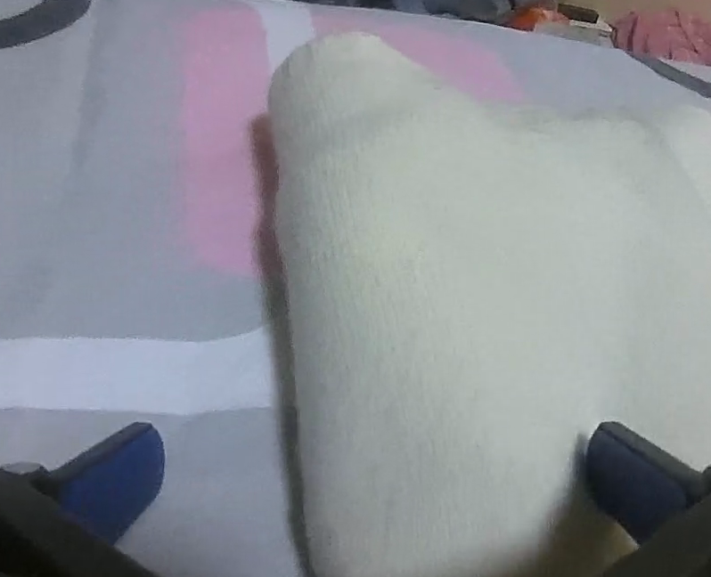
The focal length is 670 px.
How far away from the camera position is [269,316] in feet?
0.592

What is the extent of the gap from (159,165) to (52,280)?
2.25 inches

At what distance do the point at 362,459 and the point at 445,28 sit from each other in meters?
0.247

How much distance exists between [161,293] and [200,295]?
0.011 m

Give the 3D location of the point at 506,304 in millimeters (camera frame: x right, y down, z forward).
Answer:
(36, 4, 155)

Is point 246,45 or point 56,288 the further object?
point 246,45

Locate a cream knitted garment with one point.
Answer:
[520, 295]

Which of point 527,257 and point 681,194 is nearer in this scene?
point 527,257

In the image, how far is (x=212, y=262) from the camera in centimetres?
18.9

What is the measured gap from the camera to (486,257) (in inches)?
6.33

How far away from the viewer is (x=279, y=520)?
14.5 cm

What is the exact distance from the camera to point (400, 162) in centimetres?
17.0

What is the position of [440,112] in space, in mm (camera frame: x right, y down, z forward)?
(24, -50, 185)

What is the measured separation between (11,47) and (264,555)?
9.02 inches

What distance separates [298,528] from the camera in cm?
14.4

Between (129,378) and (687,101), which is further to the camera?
(687,101)

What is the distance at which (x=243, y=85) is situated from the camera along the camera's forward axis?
0.811ft

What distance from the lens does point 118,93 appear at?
232mm
